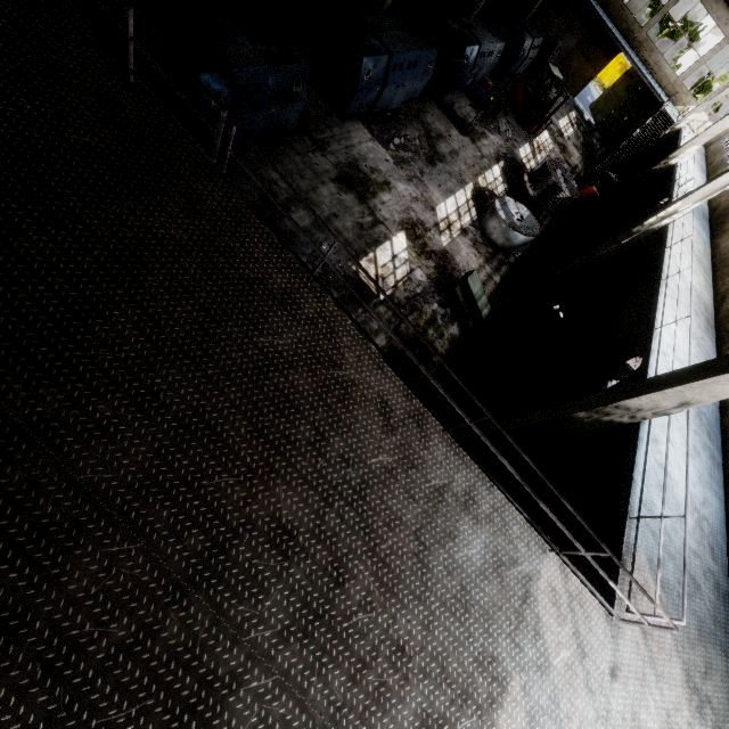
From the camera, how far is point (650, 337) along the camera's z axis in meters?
8.02

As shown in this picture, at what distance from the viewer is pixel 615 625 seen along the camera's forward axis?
4.18 meters

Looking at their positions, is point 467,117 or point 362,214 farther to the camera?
point 467,117

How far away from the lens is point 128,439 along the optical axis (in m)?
2.48

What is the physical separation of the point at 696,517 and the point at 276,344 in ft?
24.3

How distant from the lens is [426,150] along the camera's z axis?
1409 centimetres

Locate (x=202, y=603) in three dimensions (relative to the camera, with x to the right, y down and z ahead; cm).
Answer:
(-105, 154, 236)

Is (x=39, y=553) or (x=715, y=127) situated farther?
(x=715, y=127)

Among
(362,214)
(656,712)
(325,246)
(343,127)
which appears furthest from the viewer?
(343,127)

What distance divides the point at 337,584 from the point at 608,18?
37.8m

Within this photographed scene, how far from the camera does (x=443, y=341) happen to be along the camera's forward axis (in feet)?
34.8

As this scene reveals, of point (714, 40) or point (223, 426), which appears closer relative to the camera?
point (223, 426)

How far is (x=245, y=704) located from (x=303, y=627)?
1.68ft

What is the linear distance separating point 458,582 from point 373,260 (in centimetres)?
859

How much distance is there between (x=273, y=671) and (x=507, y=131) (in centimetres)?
2289

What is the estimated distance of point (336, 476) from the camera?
10.3 feet

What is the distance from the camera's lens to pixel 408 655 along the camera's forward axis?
2895 mm

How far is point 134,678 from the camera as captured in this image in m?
2.08

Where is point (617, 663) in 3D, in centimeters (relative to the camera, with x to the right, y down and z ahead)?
(278, 327, 399)

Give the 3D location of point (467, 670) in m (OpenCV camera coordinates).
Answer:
(0.88, 2.60, 3.10)

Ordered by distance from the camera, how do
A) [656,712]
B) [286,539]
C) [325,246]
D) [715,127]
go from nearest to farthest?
[286,539] → [656,712] → [325,246] → [715,127]

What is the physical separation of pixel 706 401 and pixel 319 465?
19.5 ft

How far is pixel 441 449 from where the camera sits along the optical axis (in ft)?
12.6
